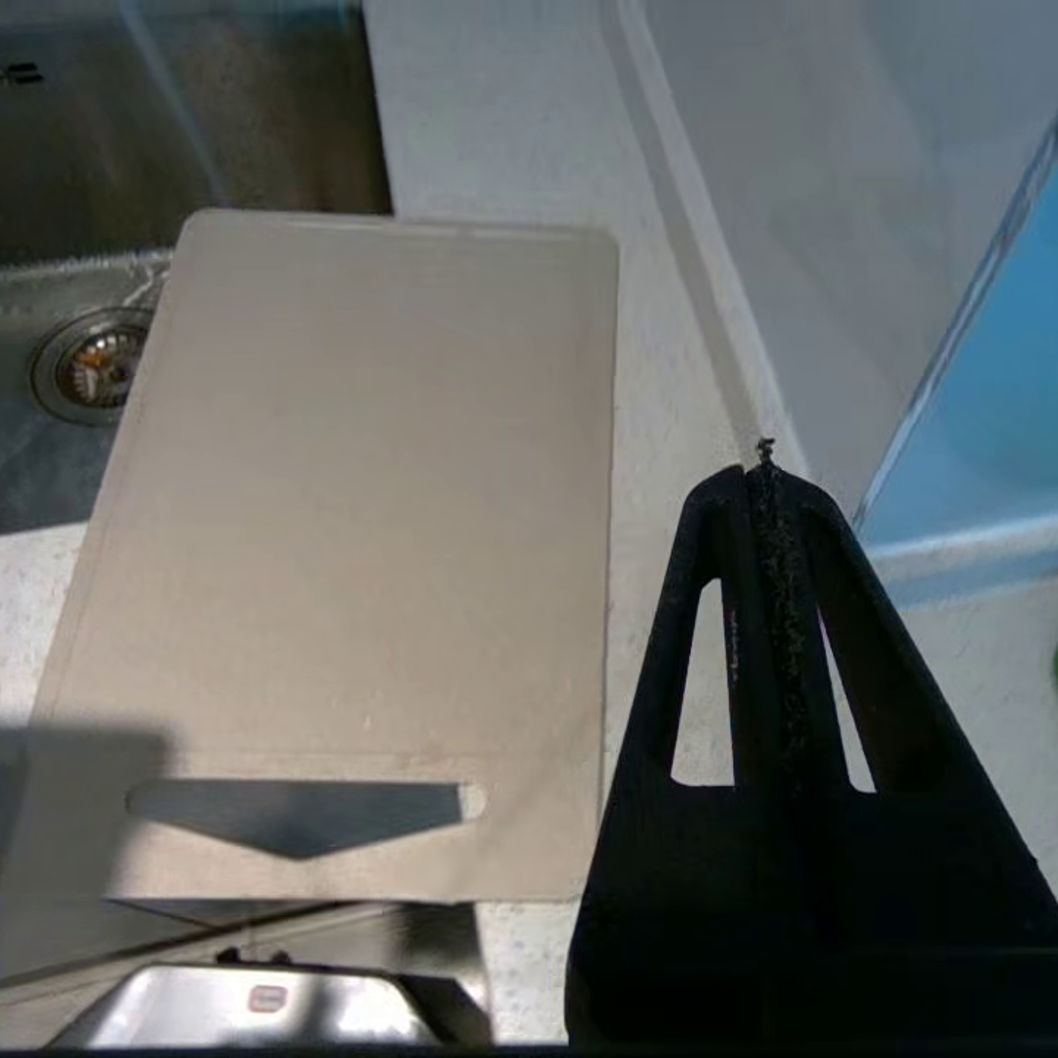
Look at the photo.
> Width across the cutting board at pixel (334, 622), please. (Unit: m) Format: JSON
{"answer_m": 0.253}
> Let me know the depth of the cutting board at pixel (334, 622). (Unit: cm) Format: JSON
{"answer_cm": 44.5}
